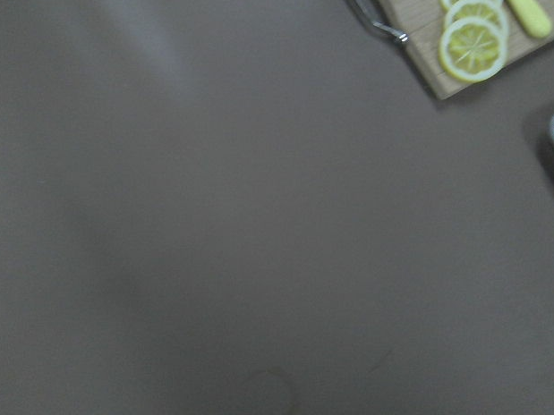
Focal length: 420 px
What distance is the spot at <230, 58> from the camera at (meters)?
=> ~0.381m.
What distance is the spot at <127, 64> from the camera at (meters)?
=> ~0.379m.
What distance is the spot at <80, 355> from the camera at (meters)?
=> ~0.348m.
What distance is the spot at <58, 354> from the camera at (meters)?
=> ~0.348m.
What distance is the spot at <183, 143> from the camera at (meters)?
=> ~0.371m.
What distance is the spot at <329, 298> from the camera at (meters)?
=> ~0.357m.
